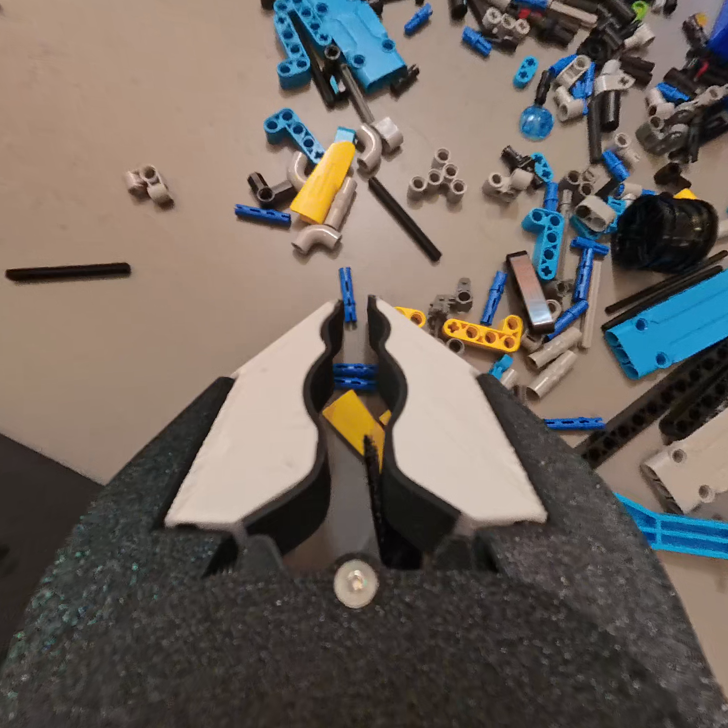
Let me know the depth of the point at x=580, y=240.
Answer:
16.5 cm.
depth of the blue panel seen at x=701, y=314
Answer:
It's roughly 16.2 cm from the lens.
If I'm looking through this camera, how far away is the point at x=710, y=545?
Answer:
Around 14.9 cm.
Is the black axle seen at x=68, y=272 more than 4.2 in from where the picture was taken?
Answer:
yes
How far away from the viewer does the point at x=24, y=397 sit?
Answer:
Depth: 15.0 cm.
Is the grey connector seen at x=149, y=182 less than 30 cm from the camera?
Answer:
yes
